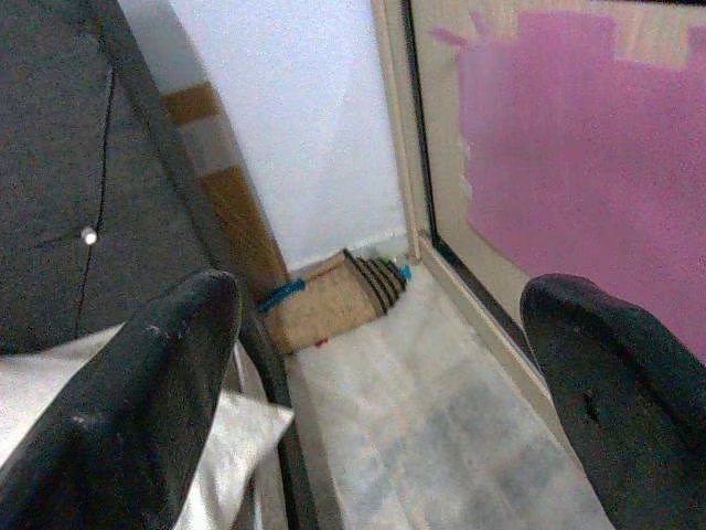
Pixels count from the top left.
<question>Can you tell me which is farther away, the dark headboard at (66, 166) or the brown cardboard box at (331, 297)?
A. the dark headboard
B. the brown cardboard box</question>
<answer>B</answer>
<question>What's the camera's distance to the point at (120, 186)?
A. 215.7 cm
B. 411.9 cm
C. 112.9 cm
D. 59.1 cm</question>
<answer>D</answer>
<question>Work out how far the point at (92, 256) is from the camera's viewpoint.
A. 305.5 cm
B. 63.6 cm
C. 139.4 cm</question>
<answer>B</answer>
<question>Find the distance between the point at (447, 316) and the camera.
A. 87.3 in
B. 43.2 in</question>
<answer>B</answer>
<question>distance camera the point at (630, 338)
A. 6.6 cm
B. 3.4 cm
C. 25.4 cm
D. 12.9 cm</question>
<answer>A</answer>
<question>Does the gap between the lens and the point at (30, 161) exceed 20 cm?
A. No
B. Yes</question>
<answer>B</answer>
